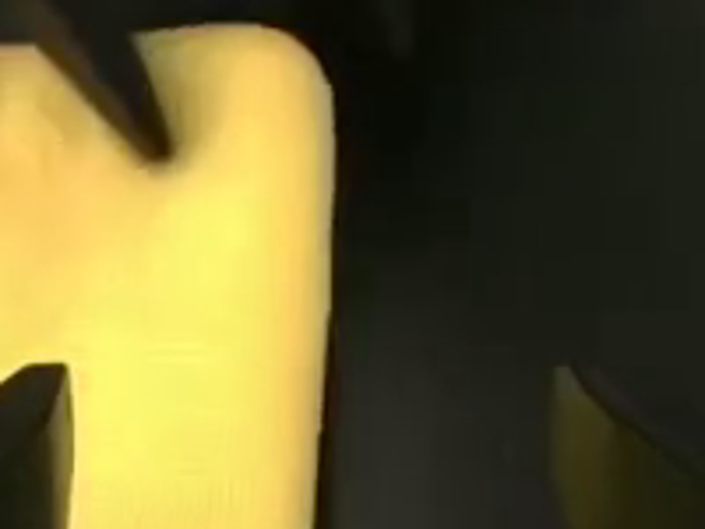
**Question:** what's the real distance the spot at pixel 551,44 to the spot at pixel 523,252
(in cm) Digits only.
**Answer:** 4.4

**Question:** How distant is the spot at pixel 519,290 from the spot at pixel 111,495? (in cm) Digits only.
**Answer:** 7.3

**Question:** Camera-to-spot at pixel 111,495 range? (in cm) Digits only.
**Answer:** 17.2

